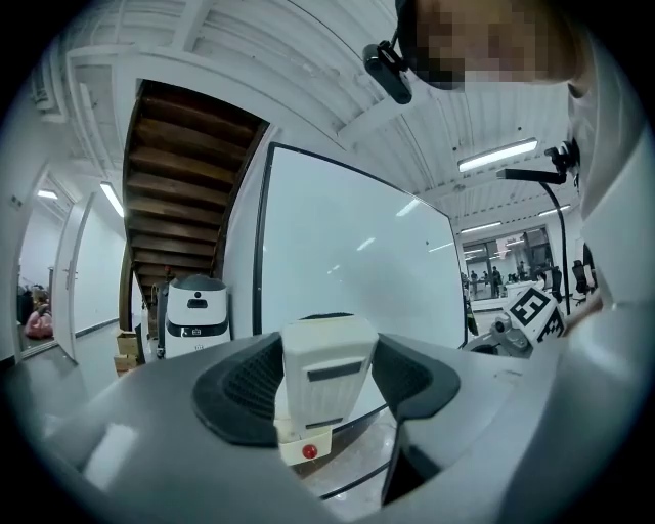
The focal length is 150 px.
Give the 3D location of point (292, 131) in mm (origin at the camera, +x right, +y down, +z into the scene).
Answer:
(-320, -1189, 1168)

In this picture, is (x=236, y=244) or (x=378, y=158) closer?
(x=236, y=244)

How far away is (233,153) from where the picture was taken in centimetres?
122.3

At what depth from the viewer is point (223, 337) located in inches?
43.66

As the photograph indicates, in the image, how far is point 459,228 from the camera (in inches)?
128.49

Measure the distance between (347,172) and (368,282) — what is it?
1.351 feet

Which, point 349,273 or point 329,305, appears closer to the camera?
point 329,305

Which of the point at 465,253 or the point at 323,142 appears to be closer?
the point at 323,142

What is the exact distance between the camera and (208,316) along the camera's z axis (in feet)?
3.41

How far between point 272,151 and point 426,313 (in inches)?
33.20

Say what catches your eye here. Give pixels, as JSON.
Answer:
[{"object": "white eraser", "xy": [325, 379]}]

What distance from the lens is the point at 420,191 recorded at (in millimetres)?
2485

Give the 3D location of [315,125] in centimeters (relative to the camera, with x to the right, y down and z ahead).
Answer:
(-10.1, -121.4, 112.9)

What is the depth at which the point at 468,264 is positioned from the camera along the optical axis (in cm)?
343.1

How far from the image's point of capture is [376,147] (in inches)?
64.48

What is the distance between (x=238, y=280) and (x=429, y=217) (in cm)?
153.8

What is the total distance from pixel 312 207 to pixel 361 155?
6.094ft

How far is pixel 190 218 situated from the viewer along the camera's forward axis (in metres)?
1.43
